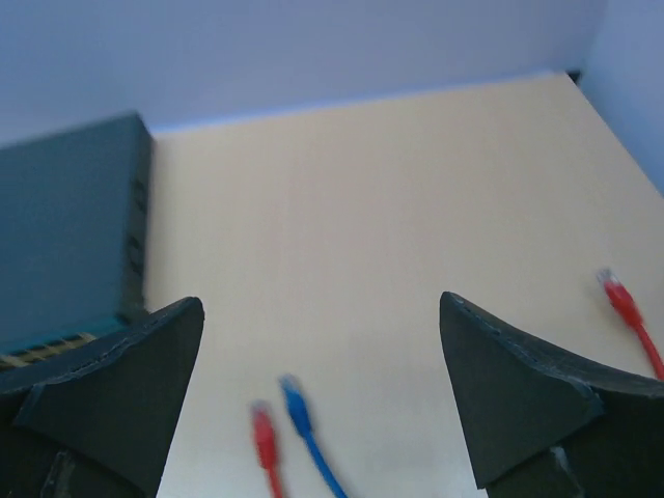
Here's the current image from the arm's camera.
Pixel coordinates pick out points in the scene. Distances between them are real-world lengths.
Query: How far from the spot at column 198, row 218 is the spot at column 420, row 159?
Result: The distance is about 0.235 m.
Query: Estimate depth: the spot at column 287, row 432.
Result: Around 0.274 m.
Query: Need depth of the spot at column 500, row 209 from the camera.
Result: 0.371 m.
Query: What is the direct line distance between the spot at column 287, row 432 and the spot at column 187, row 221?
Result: The distance is about 0.234 m.
